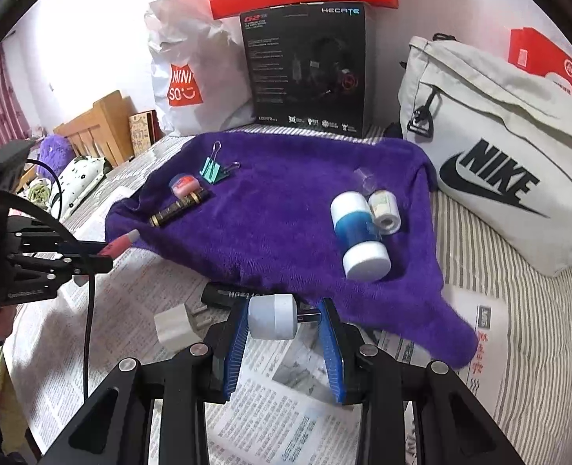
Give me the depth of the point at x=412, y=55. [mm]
213 mm
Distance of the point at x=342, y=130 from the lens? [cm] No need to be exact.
38 cm
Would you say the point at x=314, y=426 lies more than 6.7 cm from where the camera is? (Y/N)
Y
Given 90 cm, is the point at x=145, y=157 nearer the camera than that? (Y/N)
Y
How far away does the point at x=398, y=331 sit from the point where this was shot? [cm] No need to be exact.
15 cm
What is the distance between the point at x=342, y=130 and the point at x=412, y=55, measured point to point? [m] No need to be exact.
0.18 m
